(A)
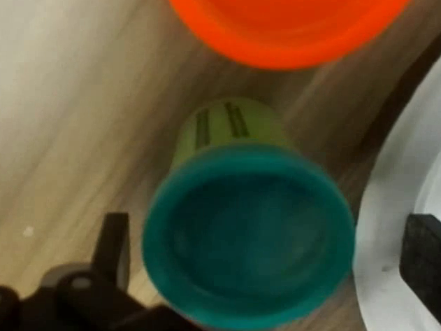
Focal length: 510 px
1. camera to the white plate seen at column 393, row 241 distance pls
169 millimetres from the camera.
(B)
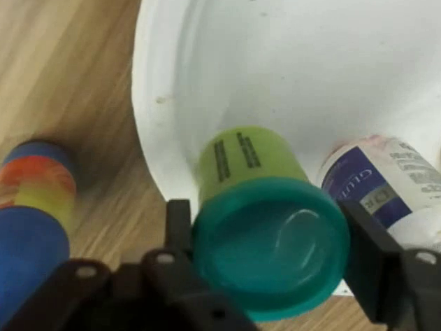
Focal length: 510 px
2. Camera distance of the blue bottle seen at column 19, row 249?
The blue bottle seen at column 19, row 249 sits about 148 millimetres away.
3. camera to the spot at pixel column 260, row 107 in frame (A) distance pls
160 millimetres.
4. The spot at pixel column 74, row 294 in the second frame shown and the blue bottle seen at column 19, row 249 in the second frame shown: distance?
~51 millimetres
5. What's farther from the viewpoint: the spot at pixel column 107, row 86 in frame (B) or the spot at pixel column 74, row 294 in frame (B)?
I think the spot at pixel column 107, row 86 in frame (B).
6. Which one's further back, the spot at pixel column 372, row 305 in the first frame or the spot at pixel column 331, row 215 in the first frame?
The spot at pixel column 372, row 305 in the first frame, I'd say.
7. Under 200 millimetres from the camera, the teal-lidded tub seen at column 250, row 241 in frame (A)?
yes
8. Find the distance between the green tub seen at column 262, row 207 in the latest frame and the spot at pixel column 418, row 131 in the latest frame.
Somewhere around 119 millimetres.
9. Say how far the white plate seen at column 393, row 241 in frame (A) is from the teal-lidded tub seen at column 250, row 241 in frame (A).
Somewhere around 61 millimetres.
